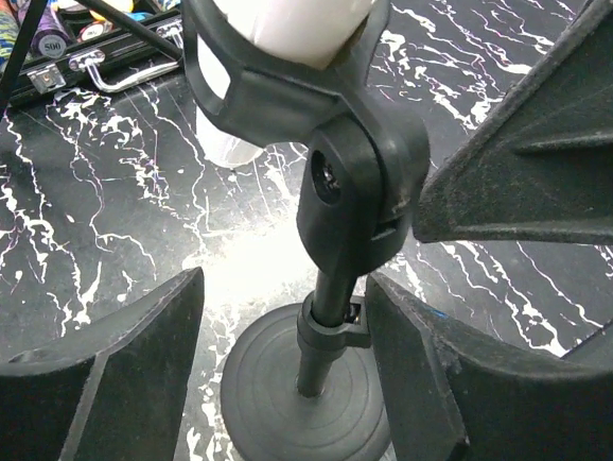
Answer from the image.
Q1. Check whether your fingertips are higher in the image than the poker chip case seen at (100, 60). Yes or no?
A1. No.

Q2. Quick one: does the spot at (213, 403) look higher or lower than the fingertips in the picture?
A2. Lower.

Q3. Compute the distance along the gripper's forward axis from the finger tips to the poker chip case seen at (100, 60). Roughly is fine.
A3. 33 centimetres.

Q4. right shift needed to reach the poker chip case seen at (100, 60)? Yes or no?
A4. No.

